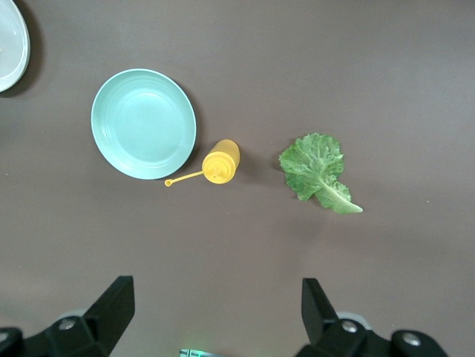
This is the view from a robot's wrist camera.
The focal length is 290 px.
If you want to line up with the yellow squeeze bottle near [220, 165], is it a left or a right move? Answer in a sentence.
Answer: For alignment with the yellow squeeze bottle near [220, 165], the direction of travel is left.
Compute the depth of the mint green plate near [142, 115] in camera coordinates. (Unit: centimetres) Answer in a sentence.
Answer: From the viewpoint of this photo, the mint green plate near [142, 115] is 53.6 centimeters away.
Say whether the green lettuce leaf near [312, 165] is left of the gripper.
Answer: No.
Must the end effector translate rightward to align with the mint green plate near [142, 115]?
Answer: No.
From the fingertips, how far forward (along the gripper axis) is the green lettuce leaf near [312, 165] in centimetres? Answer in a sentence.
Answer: For the fingertips to be even with the green lettuce leaf near [312, 165], the arm must advance 36.1 centimeters.
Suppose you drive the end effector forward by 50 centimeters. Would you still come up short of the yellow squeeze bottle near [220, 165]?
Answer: No.
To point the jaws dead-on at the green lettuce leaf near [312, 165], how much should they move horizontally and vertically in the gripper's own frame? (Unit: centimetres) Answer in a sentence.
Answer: The sideways and vertical offset from the gripper's axis to the green lettuce leaf near [312, 165] is 14.7 centimeters right and 4.4 centimeters up.
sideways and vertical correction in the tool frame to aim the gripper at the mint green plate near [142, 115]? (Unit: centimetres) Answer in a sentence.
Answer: To line the gripper up with the mint green plate near [142, 115] in its own frame, it should move 16.6 centimeters left and 13.5 centimeters up.
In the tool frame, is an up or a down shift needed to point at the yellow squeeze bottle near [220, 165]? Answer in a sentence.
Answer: In the gripper frame, the vertical direction toward the yellow squeeze bottle near [220, 165] is up.
